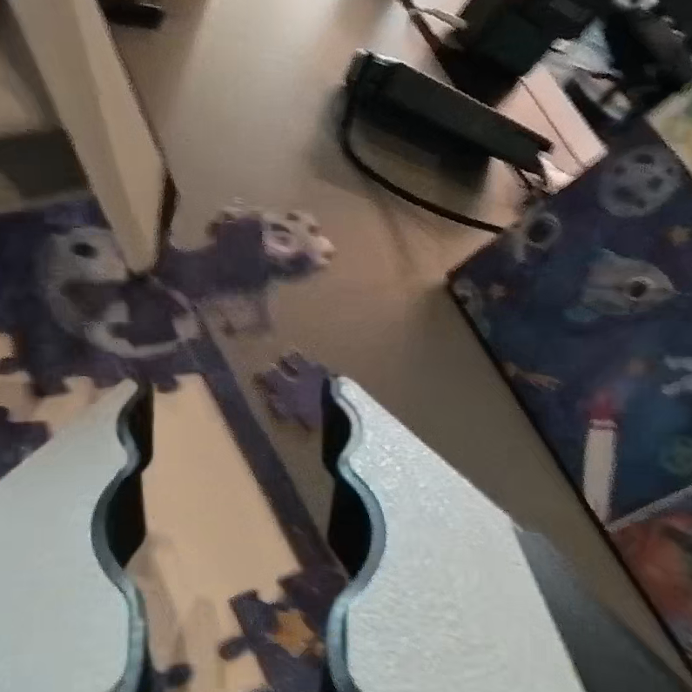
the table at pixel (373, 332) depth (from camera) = 330 millimetres
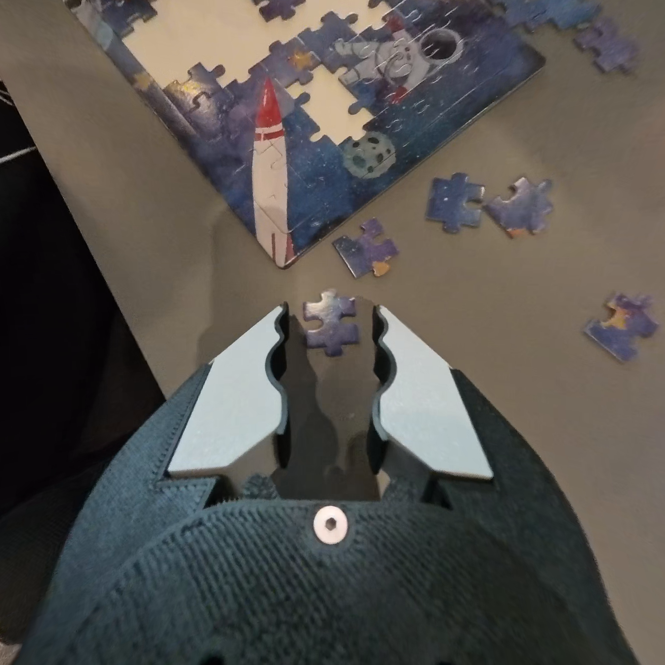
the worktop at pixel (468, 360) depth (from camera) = 157 millimetres
